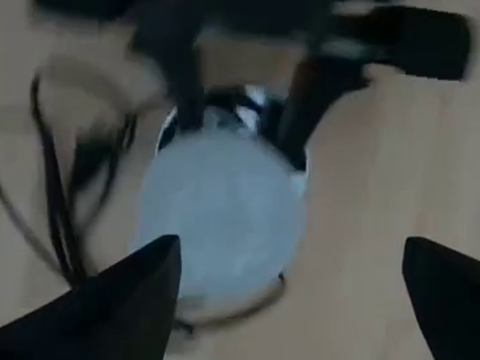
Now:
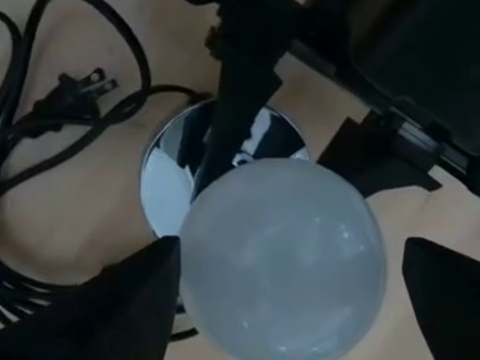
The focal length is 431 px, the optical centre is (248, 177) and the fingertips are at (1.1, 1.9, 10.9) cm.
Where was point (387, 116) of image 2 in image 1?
[314, 44]
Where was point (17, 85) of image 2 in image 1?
[52, 156]
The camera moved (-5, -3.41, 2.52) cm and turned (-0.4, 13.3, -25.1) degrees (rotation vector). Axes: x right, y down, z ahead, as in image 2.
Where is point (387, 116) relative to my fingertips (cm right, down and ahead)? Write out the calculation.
In image 1: (314, 44)
Lens distortion: small
Without the rotation = (314, 44) rotated by (0.4, -13.3, 25.1) degrees = (266, 62)
Parallax in x = 266 − 387 = -121 px
Pixels from centre = 266 − 248 = 18 px
Depth = (focal length × move right − pixels from centre × move ahead) ÷ parallax = (431 × (-5) − 18 × 2.52) ÷ (-121) = (-2155 − 45.36) ÷ (-121) = -2200.36 ÷ (-121) = 18.2 cm
Right of the camera = (x − centre x) × depth ÷ focal length = (387 − 248) × 18.2 ÷ 431 = 5.9 cm
Down from the camera = (y − centre y) × depth ÷ focal length = (116 − 177) × 18.2 ÷ 431 = -2.6 cm
Offset = (right, down, depth) − fingertips = (5.9, -2.6, 18.2) − (1.1, 1.9, 10.9) = (4.8, -4.5, 7.3) cm
Between the fingers? no
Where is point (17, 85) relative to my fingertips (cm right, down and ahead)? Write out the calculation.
In image 1: (52, 156)
Lens distortion: small
Without the rotation = (52, 156) rotated by (0.4, -13.3, 25.1) degrees = (-48, 33)
Parallax in x = -48 − 17 = -65 px
Pixels from centre = -48 − 248 = -296 px
Depth = (focal length × move right − pixels from centre × move ahead) ÷ parallax = (431 × (-5) − (-296) × 2.52) ÷ (-65) = (-2155 − (-745.92)) ÷ (-65) = -1409.08 ÷ (-65) = 21.7 cm
Right of the camera = (x − centre x) × depth ÷ focal length = (17 − 248) × 21.7 ÷ 431 = -11.6 cm
Down from the camera = (y − centre y) × depth ÷ focal length = (85 − 177) × 21.7 ÷ 431 = -4.6 cm
Offset = (right, down, depth) − fingertips = (-11.6, -4.6, 21.7) − (1.1, 1.9, 10.9) = (-12.7, -6.5, 10.8) cm
Between the fingers? no
